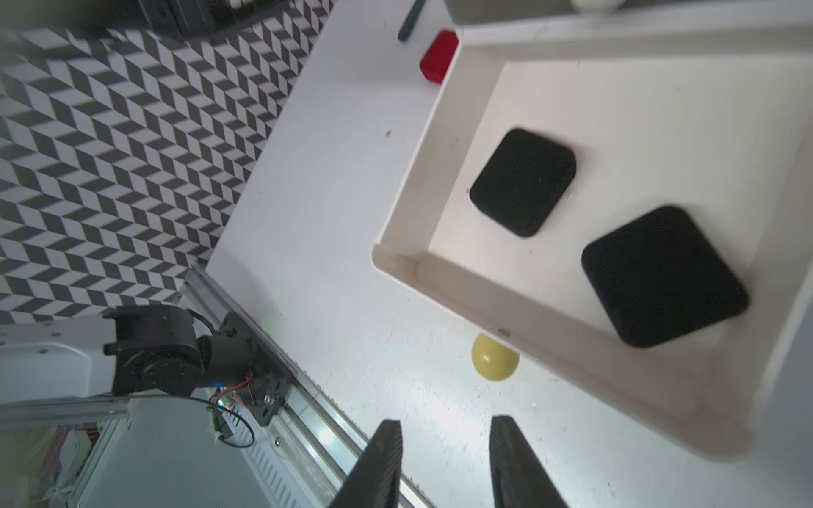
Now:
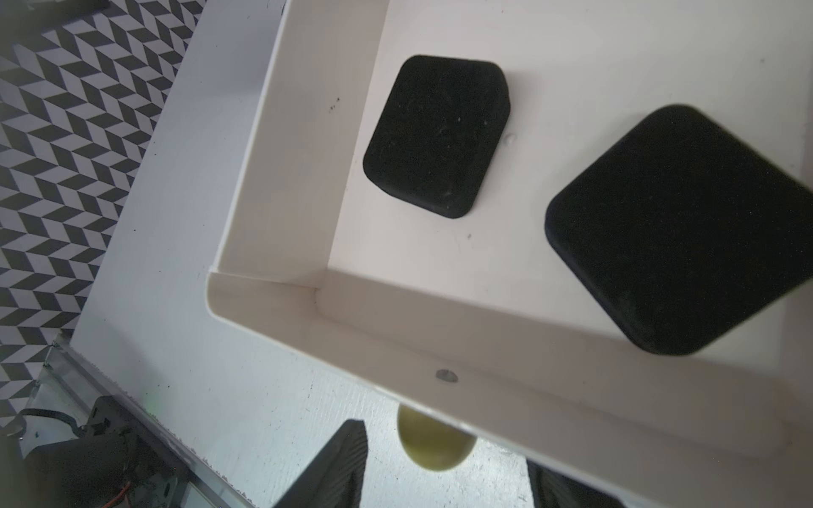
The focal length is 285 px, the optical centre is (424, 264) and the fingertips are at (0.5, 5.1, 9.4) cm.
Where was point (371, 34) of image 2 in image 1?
[483, 95]
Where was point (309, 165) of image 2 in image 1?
[432, 185]
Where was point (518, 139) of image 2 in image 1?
[577, 194]
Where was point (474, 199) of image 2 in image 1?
[539, 228]
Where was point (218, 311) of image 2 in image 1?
[381, 270]
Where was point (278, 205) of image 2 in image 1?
[412, 210]
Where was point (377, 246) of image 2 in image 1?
[466, 244]
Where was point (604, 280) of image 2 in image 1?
[607, 296]
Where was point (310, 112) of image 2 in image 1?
[439, 151]
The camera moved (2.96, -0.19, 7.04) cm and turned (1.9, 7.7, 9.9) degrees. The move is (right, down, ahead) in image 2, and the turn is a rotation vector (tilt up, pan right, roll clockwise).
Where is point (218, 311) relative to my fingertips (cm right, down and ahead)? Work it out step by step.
In image 1: (381, 270)
Lens distortion: small
Corrected for the turn = (381, 270) rotated by (-1.9, -7.7, -9.9) degrees = (343, 291)
Disparity in x = 343 - 218 = 125 px
Pixels from centre = 343 - 424 = -81 px
Depth = (focal length * move right - pixels from centre * move ahead) / disparity = (285 * 2.96 - (-81) * 7.04) / 125 = (843.6 - (-570.24)) / 125 = 1413.84 / 125 = 11.3 cm
Right of the camera = (x - centre x) * depth / focal length = (218 - 424) * 11.3 / 285 = -8.2 cm
Down from the camera = (y - centre y) * depth / focal length = (311 - 264) * 11.3 / 285 = 1.9 cm
From the fingertips = (right, down, depth) - fingertips = (-8.2, 1.9, 11.3) - (0.5, 5.1, 9.4) = (-8.7, -3.2, 1.9) cm
Would closing now pinch that exact spot? no
